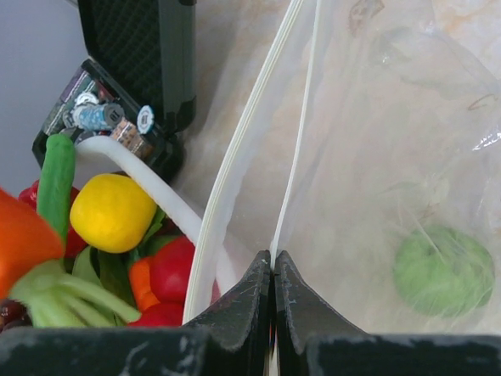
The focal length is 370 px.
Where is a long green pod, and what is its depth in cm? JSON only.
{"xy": [59, 160], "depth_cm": 38.5}
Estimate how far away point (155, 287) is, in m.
0.330
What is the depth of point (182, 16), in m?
0.407
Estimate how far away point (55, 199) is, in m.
0.356
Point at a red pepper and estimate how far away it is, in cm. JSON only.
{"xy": [162, 314], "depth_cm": 29.0}
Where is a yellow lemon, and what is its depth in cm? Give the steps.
Position in the image: (112, 207)
Opposite edges: (84, 186), (139, 241)
Size in pixels = √((139 − 84)² + (241 − 186)²) = 78 px
Physical size ≈ 7.4 cm
Distance = focal length × physical size ÷ size in pixels = 370 × 7.4 ÷ 78 = 35.1 cm
